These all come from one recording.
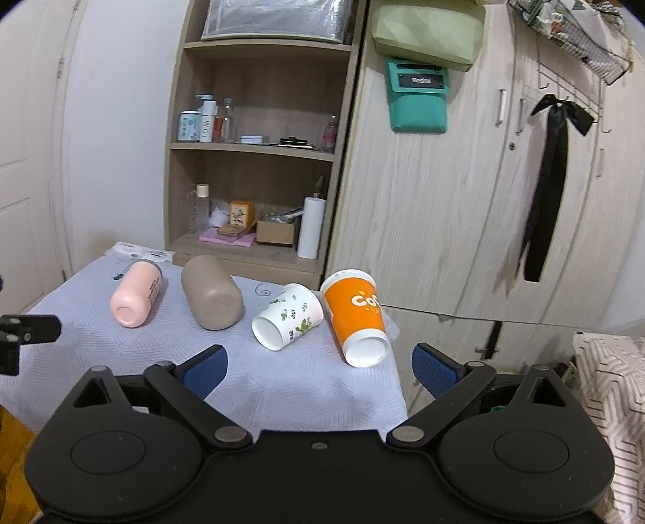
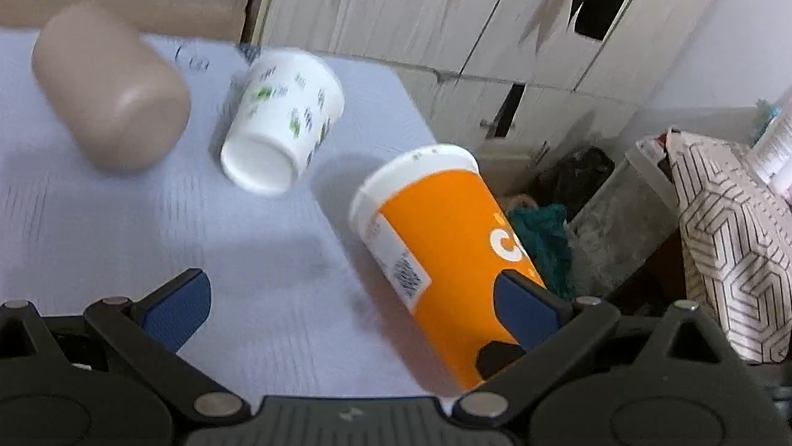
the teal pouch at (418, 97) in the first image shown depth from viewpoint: 546 millimeters
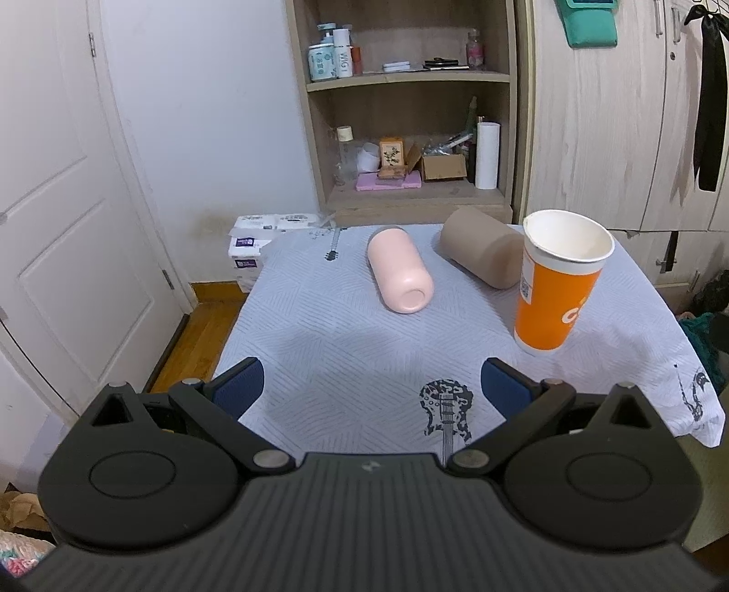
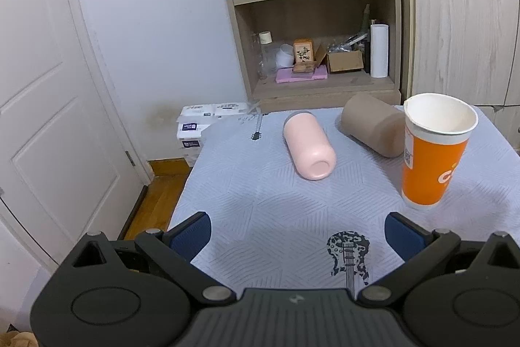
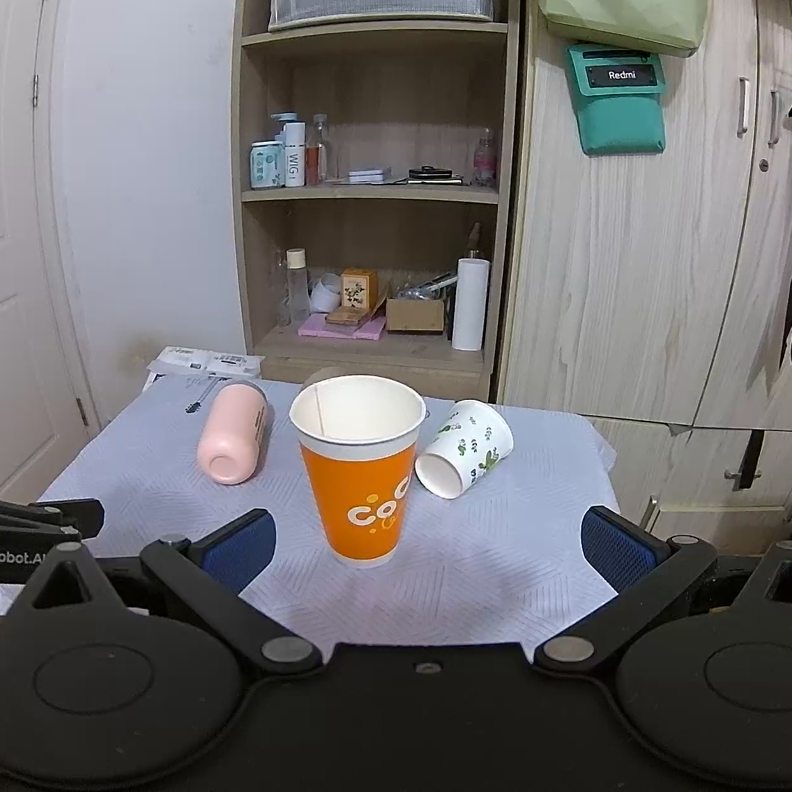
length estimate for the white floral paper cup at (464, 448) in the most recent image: 101 millimeters
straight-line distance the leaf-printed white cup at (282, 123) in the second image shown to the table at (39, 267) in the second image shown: 167 millimeters
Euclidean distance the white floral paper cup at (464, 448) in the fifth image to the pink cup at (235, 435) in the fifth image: 215 millimeters
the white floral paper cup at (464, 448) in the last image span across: 61 millimeters
